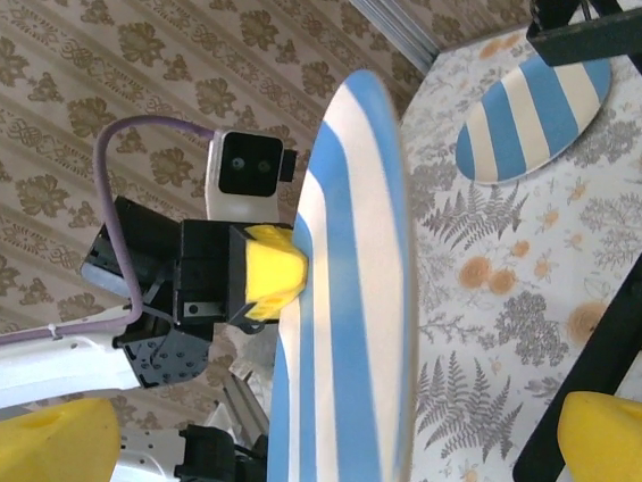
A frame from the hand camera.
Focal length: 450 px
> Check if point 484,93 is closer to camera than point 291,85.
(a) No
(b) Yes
(b)
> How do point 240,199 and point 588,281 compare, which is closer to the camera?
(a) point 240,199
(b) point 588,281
(a)
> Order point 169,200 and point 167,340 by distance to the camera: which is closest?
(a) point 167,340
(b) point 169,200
(a)
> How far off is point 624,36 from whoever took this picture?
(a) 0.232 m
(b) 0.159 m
(b)
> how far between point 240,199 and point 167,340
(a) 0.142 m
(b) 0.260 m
(a)
